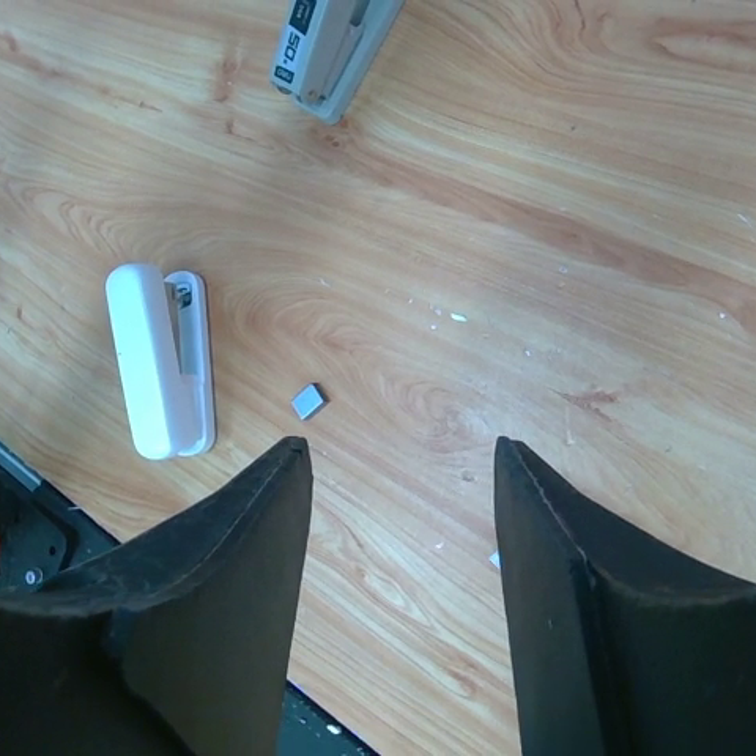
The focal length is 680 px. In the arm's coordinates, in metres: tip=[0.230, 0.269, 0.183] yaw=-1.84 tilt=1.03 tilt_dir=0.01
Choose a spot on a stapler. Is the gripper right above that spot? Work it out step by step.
Stapler: pixel (336, 32)
Going straight down, the gripper lands at: (556, 444)
Error right in the image ≈ -0.093 m
Error up in the image ≈ 0.203 m
Image right, in the arm's axes = (cos(yaw), sin(yaw)) = (cos(-1.84), sin(-1.84)) = (-0.266, -0.964)
Image up, in the arm's axes = (-sin(yaw), cos(yaw)) = (0.964, -0.266)
Move = error right × image right + error up × image up = -0.093 × (-0.266, -0.964) + 0.203 × (0.964, -0.266) = (0.220, 0.036) m
New position = tip + move = (0.230, 0.269) + (0.220, 0.036) = (0.450, 0.305) m
Length of the move = √(0.220² + 0.036²) = 0.223 m
Lined up (within 0.02 m)? 0.223 ≥ 0.02, so no
